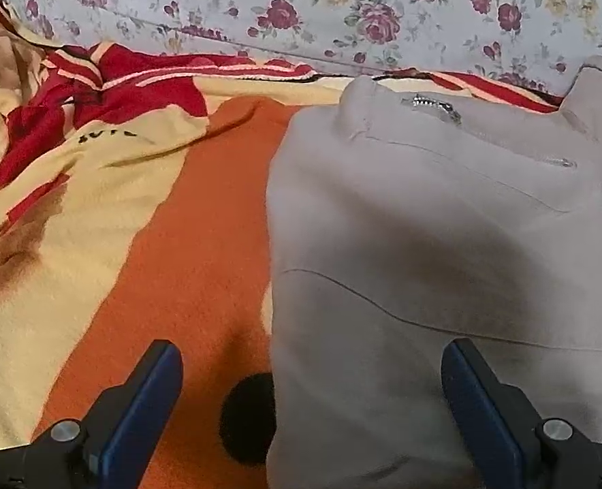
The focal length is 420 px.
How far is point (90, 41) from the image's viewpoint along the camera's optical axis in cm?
33.4

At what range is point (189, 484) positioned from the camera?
0.406ft

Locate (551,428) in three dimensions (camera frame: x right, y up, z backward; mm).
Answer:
(50, -38, -68)

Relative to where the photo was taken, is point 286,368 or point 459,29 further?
point 459,29

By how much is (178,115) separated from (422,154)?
6.78 inches

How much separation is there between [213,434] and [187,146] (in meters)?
0.176

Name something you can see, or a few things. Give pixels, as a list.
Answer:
- beige zip jacket (536,265)

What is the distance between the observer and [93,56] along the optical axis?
32.8 centimetres

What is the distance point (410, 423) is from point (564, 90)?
0.945 ft

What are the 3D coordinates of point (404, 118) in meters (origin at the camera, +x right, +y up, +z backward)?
(0.048, 0.059, -0.187)

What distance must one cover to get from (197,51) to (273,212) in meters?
0.228

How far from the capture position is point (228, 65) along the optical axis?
0.316m

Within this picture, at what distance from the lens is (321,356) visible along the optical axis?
0.115 meters

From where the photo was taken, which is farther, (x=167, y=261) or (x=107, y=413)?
(x=167, y=261)

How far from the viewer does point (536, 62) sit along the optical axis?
0.849 ft

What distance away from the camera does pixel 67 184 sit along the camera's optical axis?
0.704ft

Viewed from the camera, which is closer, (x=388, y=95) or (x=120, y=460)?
(x=120, y=460)

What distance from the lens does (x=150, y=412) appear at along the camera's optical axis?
0.089 metres
